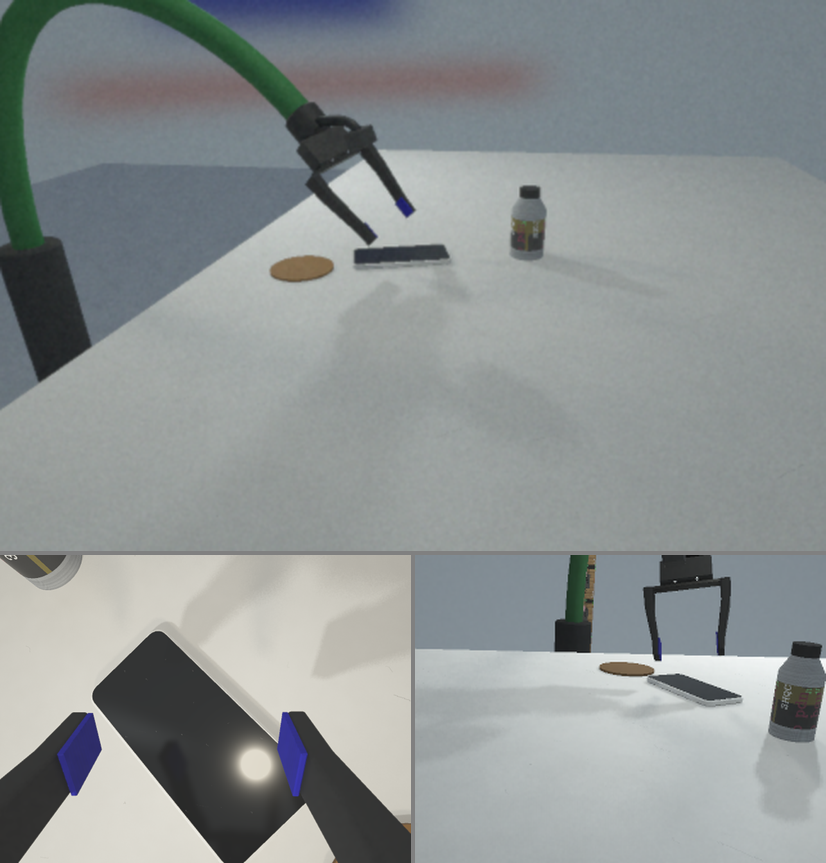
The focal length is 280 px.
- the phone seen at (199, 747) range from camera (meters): 0.166
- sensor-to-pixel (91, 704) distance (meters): 0.198
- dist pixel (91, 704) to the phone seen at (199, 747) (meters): 0.087
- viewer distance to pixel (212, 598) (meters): 0.194
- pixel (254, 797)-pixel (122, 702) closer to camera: pixel (254, 797)
